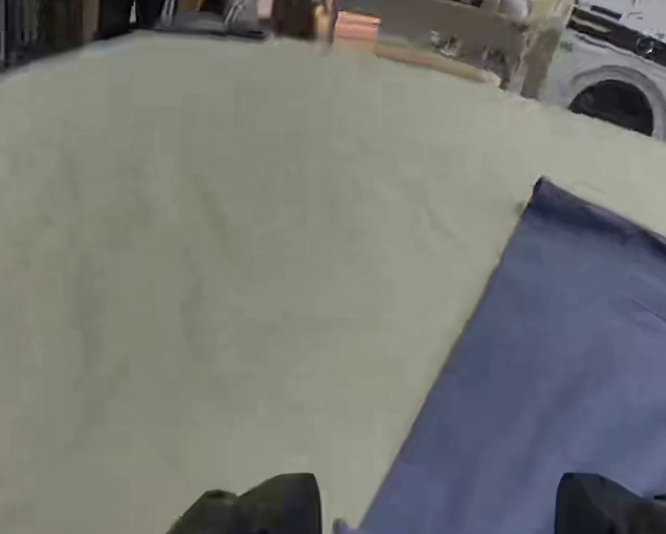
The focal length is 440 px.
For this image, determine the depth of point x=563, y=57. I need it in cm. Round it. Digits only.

127

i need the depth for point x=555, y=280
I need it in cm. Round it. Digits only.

31

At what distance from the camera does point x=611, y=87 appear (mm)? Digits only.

1272

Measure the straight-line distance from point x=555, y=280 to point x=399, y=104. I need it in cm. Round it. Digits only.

44

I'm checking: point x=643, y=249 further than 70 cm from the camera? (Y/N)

N.

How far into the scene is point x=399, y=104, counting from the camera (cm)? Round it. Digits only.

66

